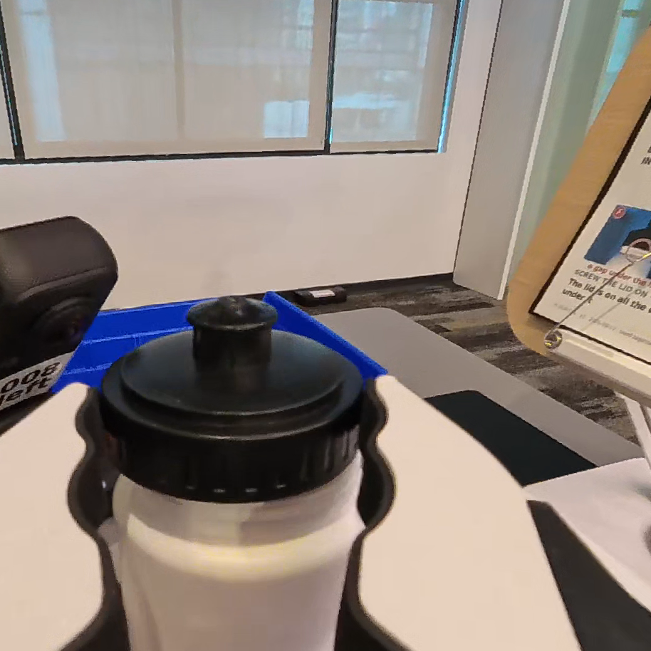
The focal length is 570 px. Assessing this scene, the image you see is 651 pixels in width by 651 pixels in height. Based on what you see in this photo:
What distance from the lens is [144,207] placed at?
2.825 meters

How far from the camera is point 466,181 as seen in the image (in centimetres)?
370.7

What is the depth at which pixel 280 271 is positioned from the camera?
329.4cm

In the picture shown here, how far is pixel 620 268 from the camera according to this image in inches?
15.68

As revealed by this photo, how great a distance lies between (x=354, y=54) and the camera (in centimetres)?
321.5

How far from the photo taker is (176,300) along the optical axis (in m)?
3.029

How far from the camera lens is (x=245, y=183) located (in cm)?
305.8

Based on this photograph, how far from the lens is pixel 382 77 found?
332.7 cm

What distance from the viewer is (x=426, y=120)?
11.590ft
